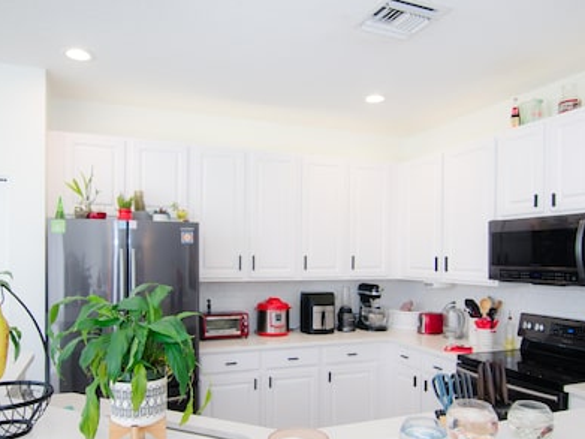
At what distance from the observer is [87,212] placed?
3.02 meters

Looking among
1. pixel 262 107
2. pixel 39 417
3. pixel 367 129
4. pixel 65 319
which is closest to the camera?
pixel 39 417

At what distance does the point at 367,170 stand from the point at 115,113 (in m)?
2.14

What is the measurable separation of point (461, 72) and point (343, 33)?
968 millimetres

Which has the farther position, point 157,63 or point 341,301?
point 341,301

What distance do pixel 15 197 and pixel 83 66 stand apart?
911mm

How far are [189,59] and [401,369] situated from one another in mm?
2700

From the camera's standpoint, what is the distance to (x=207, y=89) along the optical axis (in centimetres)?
330

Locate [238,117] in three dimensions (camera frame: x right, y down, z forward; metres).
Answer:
(-0.46, -0.86, 3.99)

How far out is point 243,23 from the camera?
2394mm

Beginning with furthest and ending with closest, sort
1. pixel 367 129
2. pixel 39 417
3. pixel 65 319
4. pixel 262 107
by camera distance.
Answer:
pixel 367 129
pixel 262 107
pixel 65 319
pixel 39 417

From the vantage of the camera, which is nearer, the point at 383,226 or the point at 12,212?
the point at 12,212

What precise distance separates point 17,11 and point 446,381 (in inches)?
101

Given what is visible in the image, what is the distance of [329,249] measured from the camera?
3955 millimetres

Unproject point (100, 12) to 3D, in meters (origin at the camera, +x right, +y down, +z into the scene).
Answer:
(-0.93, -1.00, 2.28)

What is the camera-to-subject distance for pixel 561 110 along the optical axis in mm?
2989

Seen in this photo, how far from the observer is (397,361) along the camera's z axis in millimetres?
3668

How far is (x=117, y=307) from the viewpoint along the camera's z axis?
4.06ft

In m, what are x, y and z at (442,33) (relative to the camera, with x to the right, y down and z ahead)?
(0.78, -0.97, 2.52)

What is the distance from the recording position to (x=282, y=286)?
4103 millimetres

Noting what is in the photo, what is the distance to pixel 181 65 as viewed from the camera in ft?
9.50

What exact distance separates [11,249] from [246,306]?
1849mm
